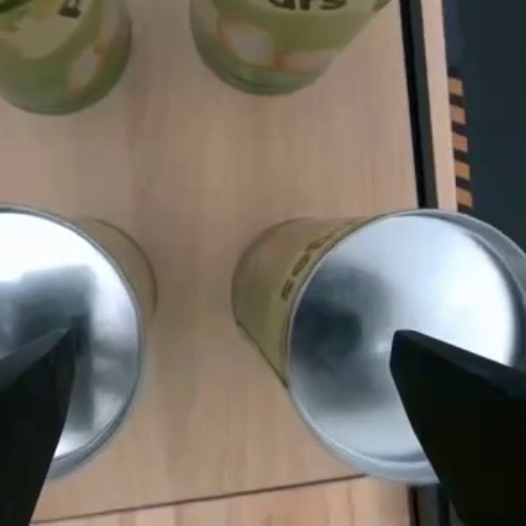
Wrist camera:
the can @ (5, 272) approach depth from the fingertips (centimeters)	0.8
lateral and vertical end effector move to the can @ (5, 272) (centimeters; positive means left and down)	(5.5, -1.6)
